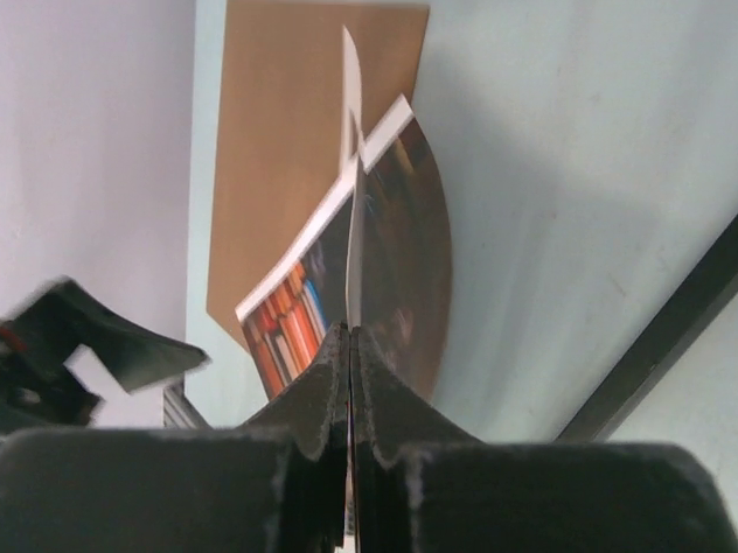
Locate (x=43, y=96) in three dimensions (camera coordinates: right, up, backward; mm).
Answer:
(-403, 223, -606)

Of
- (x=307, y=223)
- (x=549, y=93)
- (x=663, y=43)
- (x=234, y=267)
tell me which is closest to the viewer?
(x=663, y=43)

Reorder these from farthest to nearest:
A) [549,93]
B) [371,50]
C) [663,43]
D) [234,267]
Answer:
[234,267]
[371,50]
[549,93]
[663,43]

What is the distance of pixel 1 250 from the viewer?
636 millimetres

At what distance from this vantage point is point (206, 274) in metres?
0.70

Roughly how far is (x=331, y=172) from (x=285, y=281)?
0.14m

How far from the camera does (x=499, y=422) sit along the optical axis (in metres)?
0.38

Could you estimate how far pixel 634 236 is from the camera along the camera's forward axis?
0.29 meters

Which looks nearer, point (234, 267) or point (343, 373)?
point (343, 373)

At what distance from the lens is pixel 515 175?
13.39 inches

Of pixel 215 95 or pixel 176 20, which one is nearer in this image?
pixel 215 95

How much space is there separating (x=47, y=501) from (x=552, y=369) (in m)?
0.34

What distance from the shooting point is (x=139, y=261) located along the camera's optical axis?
771mm

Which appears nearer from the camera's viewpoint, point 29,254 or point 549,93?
point 549,93

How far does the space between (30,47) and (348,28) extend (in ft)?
1.36

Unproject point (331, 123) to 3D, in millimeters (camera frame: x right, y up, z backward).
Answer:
(-35, 142, -464)

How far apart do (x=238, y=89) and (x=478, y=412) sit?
43.7 centimetres

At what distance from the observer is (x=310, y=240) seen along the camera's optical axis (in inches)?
19.82

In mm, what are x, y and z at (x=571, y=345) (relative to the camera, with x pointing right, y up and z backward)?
(130, -45, -327)

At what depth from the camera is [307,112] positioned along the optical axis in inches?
19.15

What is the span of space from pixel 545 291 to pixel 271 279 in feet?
1.06

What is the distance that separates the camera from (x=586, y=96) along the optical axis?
0.30 meters

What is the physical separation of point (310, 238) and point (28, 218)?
41.5 cm
